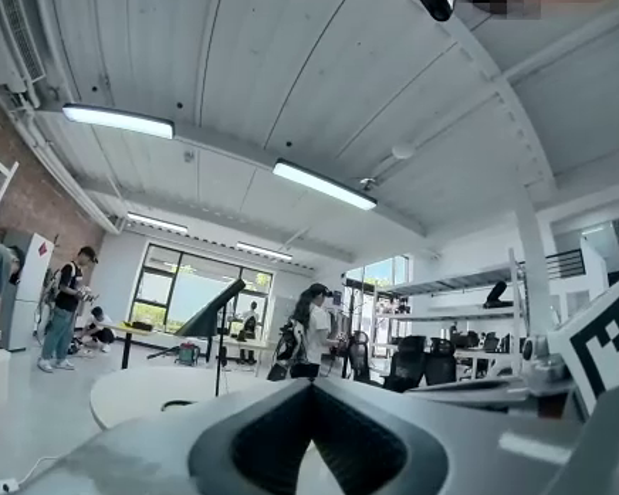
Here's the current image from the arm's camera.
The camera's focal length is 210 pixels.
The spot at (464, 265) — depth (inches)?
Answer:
Roughly 218.1 inches.
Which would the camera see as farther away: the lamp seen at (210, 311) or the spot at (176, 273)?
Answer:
The spot at (176, 273) is more distant.
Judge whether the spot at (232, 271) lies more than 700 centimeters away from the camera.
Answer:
Nope.
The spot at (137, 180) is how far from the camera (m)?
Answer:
Estimated at 2.534 meters.
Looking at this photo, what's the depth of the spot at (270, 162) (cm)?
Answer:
I'd estimate 194.8 centimeters.
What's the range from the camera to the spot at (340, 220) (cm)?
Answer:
Estimated at 307.8 centimeters.
